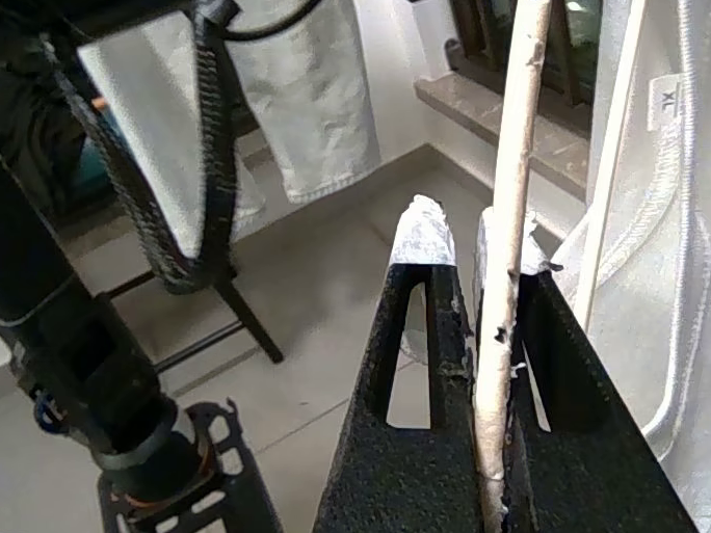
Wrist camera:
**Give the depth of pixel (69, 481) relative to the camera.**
143 cm

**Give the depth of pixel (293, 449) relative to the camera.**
129 cm

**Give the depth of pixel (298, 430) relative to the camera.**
131 cm

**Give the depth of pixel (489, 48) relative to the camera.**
153 cm

